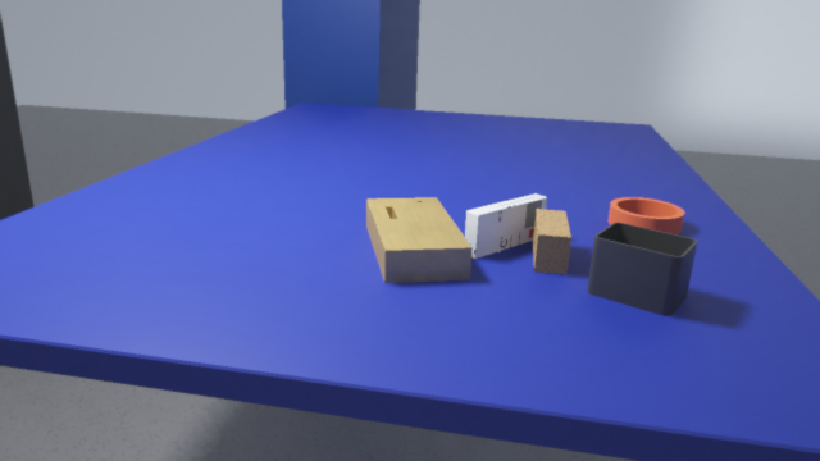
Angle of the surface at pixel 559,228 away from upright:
90°
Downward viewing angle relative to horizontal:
20°
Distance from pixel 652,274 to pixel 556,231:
11.8 cm
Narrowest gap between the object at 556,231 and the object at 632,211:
11.0 cm
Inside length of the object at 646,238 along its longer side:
7.9 cm
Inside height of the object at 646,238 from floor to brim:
5.7 cm
